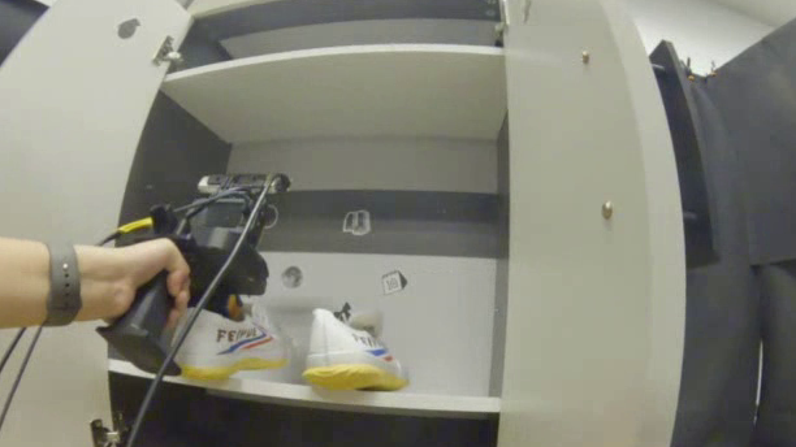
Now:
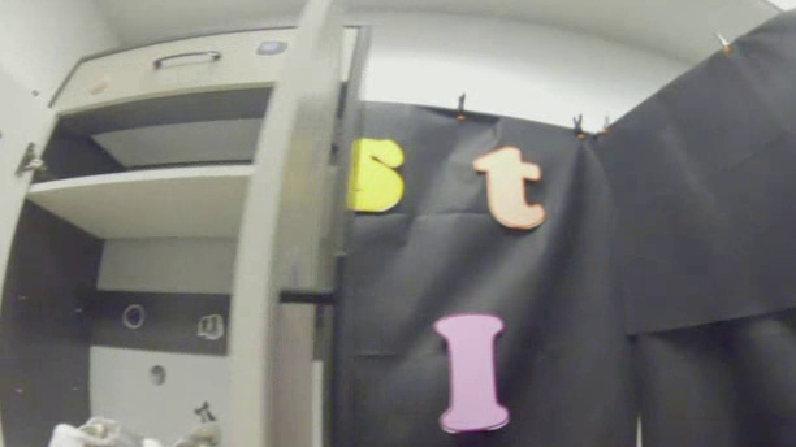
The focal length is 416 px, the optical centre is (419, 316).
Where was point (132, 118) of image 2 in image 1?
[272, 20]
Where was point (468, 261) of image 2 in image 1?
hidden
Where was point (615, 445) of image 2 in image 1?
[738, 374]
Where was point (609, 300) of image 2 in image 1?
[732, 231]
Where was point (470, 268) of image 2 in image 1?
hidden
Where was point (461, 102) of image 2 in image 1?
hidden
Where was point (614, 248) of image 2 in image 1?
[734, 182]
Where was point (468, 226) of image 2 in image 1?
hidden
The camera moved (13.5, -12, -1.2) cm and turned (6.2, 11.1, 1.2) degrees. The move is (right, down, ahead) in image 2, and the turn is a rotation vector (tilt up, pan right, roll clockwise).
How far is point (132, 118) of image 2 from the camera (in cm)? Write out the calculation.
Match in image 1: (272, 20)
Lens distortion: too large to triangulate
Estimated depth ~ 47.8 cm
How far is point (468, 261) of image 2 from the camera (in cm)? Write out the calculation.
Match in image 1: hidden, so can't triangulate
Estimated depth ~ 100.5 cm
